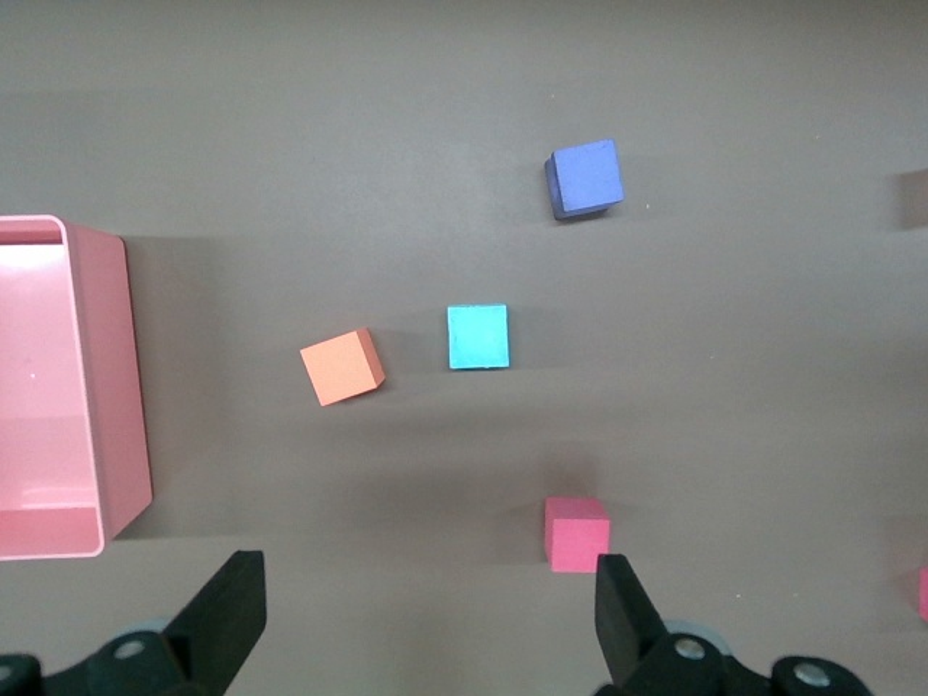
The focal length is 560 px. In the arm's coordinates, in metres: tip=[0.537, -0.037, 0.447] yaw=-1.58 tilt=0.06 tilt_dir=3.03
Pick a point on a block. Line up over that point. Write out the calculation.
Block: at (342, 363)
Spot straight below the gripper: (461, 356)
Error right in the picture ≈ -0.116 m
Error up in the picture ≈ -0.004 m
Picture right, in the arm's axes = (cos(yaw), sin(yaw)) = (cos(-1.58), sin(-1.58)) = (-0.009, -1.000)
Picture up, in the arm's axes = (-sin(yaw), cos(yaw)) = (1.000, -0.009)
Move = error right * picture right + error up * picture up = -0.116 * (-0.009, -1.000) + (-0.004) * (1.000, -0.009) = (-0.003, 0.116) m
Target = tip + move = (0.537, -0.037) + (-0.003, 0.116) = (0.534, 0.079) m
Length of the move = sqrt((-0.003)^2 + 0.116^2) = 0.116 m
Lined up to begin with (within 0.02 m)? 0.116 >= 0.02, so no
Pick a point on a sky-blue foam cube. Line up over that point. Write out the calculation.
Sky-blue foam cube: at (479, 326)
Spot straight below the gripper: (461, 356)
Error right in the picture ≈ 0.019 m
Error up in the picture ≈ 0.029 m
Picture right, in the arm's axes = (cos(yaw), sin(yaw)) = (cos(-1.58), sin(-1.58)) = (-0.009, -1.000)
Picture up, in the arm's axes = (-sin(yaw), cos(yaw)) = (1.000, -0.009)
Move = error right * picture right + error up * picture up = 0.019 * (-0.009, -1.000) + 0.029 * (1.000, -0.009) = (0.029, -0.019) m
Target = tip + move = (0.537, -0.037) + (0.029, -0.019) = (0.566, -0.056) m
Length of the move = sqrt(0.029^2 + (-0.019)^2) = 0.035 m
Lined up to begin with (within 0.02 m)? 0.035 >= 0.02, so no
